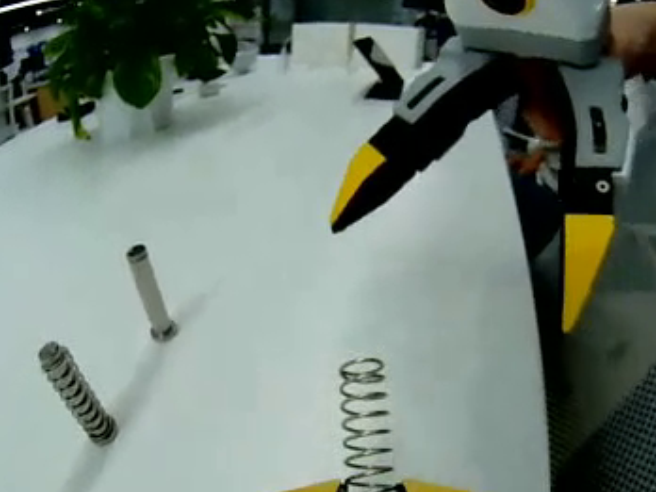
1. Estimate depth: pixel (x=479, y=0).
151 mm
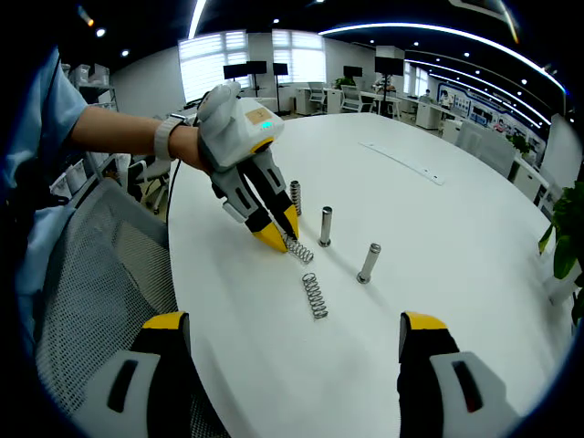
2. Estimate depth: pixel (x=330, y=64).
3906 mm
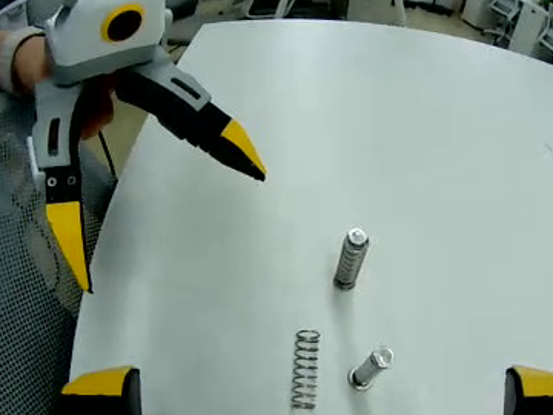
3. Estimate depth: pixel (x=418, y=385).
182 mm
